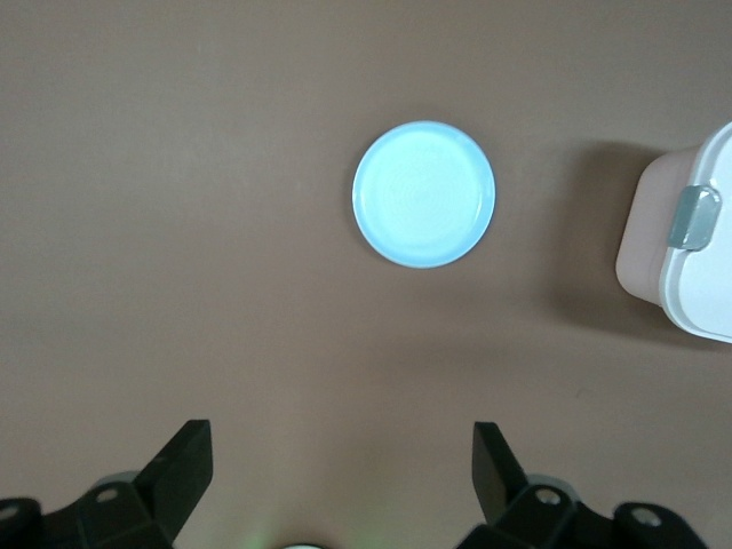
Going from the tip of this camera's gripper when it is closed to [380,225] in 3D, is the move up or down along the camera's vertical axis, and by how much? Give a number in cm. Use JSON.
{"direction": "up", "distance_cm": 13.3}

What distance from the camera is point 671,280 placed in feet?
1.53

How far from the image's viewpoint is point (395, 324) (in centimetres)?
61.9

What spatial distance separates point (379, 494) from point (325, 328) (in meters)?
0.27

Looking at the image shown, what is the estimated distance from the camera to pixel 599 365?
63.8cm

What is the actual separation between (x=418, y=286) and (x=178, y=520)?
506 mm

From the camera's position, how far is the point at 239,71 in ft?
1.84

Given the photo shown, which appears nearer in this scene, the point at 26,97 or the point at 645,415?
the point at 26,97

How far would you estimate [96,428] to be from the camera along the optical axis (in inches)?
24.70

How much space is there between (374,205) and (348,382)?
251 millimetres

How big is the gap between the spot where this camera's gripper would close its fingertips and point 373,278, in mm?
448

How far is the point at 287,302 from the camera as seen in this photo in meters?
0.61

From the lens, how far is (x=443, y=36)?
22.21 inches

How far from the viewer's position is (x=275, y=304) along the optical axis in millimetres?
609

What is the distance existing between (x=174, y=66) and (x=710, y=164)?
62.5 cm

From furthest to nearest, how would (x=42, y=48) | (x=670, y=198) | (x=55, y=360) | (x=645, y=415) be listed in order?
1. (x=645, y=415)
2. (x=55, y=360)
3. (x=42, y=48)
4. (x=670, y=198)

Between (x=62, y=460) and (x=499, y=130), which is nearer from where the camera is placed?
(x=499, y=130)

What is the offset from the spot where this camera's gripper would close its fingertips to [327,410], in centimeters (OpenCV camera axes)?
(-5.0, 12.5, 47.0)

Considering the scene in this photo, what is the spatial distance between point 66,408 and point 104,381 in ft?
0.23

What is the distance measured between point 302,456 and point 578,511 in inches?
23.54

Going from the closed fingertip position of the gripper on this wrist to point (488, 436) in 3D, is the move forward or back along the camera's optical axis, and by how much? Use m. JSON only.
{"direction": "back", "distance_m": 0.027}

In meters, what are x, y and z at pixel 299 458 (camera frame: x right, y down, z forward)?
(-0.103, 0.260, 0.644)

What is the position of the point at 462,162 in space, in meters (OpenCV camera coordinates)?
(0.122, -0.153, 0.581)

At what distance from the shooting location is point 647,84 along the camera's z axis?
58.1 centimetres

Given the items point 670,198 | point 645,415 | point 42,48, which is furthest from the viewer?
point 645,415

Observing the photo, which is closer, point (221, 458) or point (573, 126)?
point (573, 126)

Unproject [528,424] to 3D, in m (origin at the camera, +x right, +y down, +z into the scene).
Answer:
(0.234, 0.214, 0.649)
